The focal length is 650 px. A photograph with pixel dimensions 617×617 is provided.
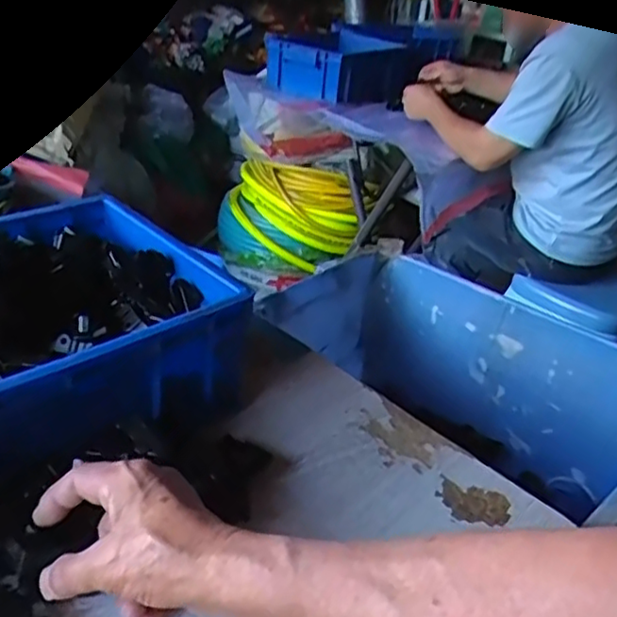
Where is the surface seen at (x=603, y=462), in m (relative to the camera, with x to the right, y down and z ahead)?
(0.418, 0.219, 0.923)

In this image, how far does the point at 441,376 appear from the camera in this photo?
3.418 feet

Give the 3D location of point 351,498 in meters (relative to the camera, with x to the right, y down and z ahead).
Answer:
(0.035, 0.156, 0.536)

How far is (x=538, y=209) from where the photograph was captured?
1.320m

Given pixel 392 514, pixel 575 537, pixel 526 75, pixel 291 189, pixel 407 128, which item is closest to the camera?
pixel 575 537

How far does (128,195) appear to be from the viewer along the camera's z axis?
2316mm

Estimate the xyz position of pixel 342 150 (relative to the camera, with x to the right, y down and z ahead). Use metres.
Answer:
(0.098, -0.449, 1.852)

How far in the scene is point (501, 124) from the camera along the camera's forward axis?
1205mm

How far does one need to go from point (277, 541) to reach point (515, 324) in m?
0.646

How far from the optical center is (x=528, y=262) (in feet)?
4.699

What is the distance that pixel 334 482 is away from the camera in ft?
1.789

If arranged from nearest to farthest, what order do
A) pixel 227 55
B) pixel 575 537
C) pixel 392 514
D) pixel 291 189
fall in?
pixel 575 537
pixel 392 514
pixel 291 189
pixel 227 55

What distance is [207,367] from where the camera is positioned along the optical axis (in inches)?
21.56

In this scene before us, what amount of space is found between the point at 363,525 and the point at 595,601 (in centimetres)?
24.5

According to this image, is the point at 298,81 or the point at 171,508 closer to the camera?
the point at 171,508

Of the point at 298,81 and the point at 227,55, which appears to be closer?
the point at 298,81

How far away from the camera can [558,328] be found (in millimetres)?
877

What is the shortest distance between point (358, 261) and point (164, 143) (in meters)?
1.450

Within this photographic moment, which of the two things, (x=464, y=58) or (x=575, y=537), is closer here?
(x=575, y=537)

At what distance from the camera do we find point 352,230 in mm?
1875

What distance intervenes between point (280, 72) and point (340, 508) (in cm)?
126.0

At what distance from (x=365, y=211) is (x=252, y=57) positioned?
3.463ft

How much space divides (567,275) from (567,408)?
1.927 ft
